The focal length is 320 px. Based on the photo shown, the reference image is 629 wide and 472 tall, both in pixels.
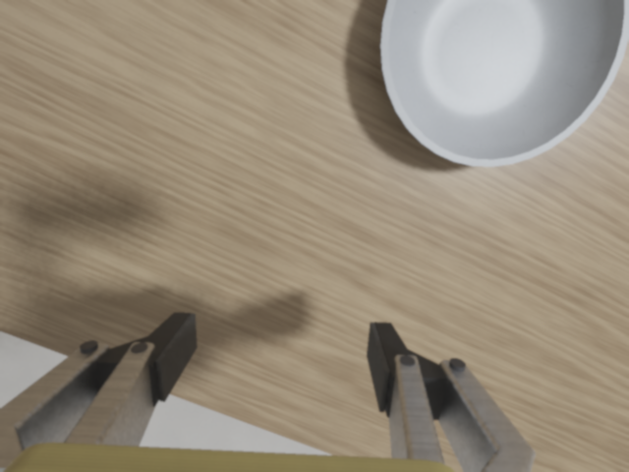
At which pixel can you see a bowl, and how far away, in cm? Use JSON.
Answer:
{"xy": [499, 72], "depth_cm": 14.5}

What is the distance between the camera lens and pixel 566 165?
161 mm

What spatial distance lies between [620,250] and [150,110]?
253mm

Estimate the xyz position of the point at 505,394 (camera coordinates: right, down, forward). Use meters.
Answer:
(0.118, 0.098, 0.198)

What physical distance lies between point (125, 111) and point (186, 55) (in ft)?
0.13

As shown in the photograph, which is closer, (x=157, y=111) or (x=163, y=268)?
(x=157, y=111)

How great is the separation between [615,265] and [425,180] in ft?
0.39

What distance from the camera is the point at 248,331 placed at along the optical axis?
0.606 feet

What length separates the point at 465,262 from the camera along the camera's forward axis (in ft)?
0.57

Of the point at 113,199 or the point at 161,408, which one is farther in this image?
the point at 161,408

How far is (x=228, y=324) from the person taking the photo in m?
0.18

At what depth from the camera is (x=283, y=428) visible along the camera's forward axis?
204 millimetres

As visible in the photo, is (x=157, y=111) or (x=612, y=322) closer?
(x=157, y=111)

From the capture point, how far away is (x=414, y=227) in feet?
0.55

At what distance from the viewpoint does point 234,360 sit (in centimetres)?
19.0

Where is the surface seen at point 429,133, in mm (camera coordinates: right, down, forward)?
(51, -45, 141)

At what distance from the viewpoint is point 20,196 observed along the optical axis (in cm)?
16.2

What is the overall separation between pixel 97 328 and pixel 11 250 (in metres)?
0.06
